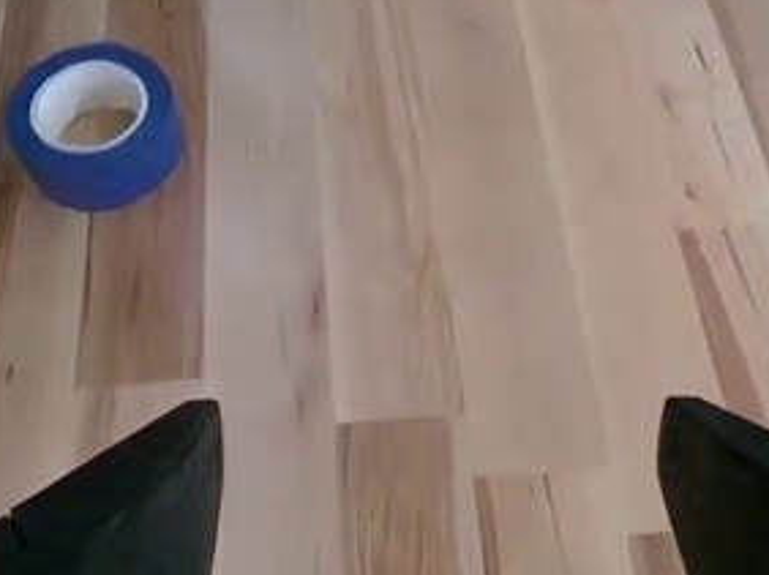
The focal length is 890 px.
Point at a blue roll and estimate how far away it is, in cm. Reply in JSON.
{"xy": [96, 175], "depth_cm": 32.1}
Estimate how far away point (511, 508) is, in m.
0.286
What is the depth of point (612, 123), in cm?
36.2
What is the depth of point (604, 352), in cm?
31.3
